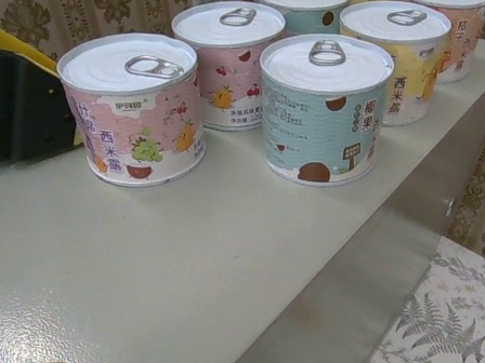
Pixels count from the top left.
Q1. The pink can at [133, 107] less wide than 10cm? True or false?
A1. true

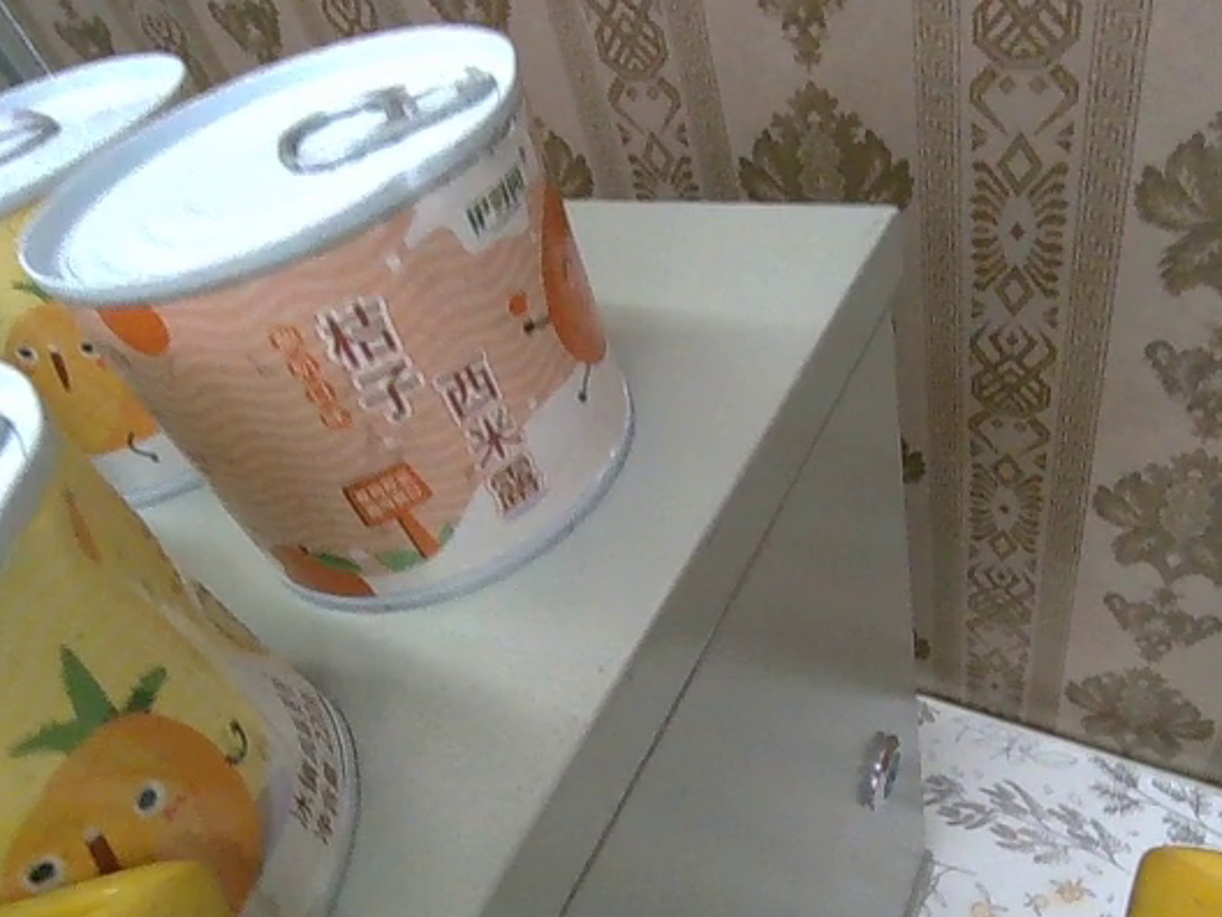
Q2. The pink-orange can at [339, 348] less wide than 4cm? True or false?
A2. false

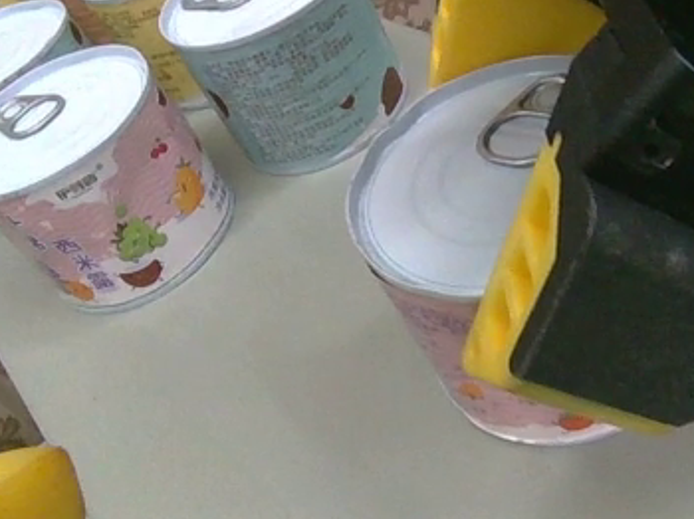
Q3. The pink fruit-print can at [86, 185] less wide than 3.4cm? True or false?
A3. false

